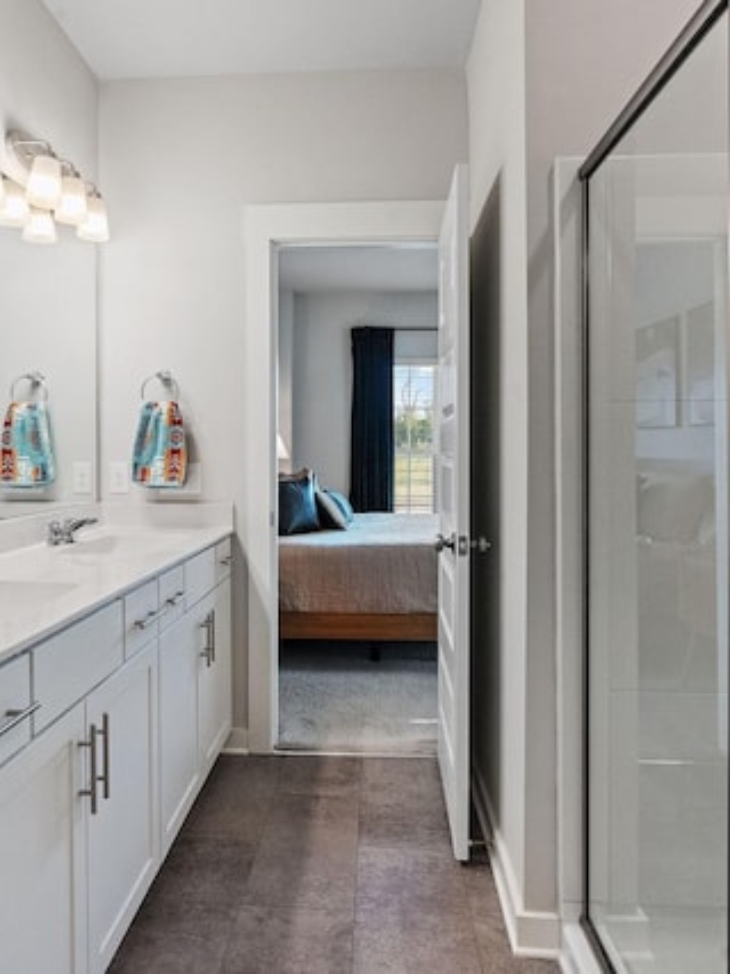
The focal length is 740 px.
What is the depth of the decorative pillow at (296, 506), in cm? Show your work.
Opposite edges: (302, 469), (302, 533)
True size: about 38.9 cm
Size in pixels = 533 - 469 = 64 px
Depth = focal length * true size / size in pixels = 740 * 38.9 / 64 = 449.8 cm
